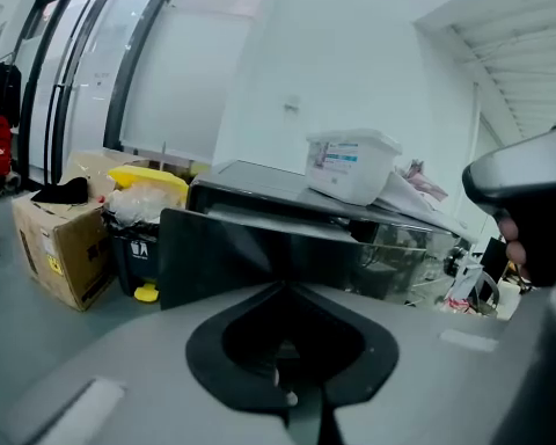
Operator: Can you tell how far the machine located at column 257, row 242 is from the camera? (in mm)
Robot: 110 mm.
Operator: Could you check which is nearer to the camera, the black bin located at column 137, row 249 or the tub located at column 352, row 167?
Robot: The tub.
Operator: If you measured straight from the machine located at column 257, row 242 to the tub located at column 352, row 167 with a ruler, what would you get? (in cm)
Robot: 16.1 cm.
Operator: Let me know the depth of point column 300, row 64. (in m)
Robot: 0.773 m.
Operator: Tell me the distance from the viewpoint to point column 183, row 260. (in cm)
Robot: 11.0 cm.
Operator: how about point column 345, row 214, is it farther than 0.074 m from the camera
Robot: Yes.
